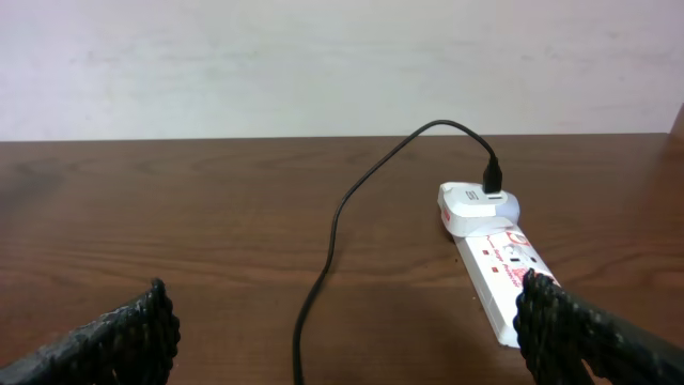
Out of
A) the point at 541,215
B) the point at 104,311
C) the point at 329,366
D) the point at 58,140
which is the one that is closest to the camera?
the point at 329,366

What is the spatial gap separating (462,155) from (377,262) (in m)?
0.280

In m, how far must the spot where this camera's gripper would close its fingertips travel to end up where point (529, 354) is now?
0.049

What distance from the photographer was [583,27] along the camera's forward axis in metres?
0.518

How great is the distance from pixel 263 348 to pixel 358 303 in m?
0.086

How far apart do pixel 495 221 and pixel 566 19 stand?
392mm

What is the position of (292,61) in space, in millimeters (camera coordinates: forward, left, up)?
(552, 74, 206)

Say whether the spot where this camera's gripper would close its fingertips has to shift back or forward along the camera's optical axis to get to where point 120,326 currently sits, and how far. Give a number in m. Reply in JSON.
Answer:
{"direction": "back", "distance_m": 0.019}

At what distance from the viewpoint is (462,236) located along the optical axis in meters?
0.338

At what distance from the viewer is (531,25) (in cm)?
51.9

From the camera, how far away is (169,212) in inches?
16.87

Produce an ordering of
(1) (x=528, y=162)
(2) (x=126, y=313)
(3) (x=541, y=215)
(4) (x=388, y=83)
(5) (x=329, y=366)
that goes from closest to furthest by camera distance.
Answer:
(2) (x=126, y=313), (5) (x=329, y=366), (3) (x=541, y=215), (1) (x=528, y=162), (4) (x=388, y=83)

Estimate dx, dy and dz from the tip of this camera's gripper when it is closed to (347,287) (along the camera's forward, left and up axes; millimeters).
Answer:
(223, -8, -53)

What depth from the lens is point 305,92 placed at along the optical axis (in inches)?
22.70

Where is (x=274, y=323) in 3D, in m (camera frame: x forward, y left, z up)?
(0.286, 0.053, -0.109)

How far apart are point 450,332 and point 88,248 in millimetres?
379

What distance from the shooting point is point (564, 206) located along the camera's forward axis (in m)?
0.418

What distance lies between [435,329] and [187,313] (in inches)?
8.21

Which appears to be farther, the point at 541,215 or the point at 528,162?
the point at 528,162

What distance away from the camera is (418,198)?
1.449 feet

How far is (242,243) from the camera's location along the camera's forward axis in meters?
0.374

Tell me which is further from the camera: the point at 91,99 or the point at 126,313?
the point at 91,99

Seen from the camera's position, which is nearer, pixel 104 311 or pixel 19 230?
pixel 104 311

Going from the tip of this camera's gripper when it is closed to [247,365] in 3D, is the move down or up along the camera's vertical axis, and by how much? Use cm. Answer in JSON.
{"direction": "down", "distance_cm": 9.4}

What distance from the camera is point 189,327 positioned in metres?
0.285

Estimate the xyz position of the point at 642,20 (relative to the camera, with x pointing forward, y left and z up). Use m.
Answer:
(0.511, -0.452, 0.253)

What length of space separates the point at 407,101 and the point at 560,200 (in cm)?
27.5
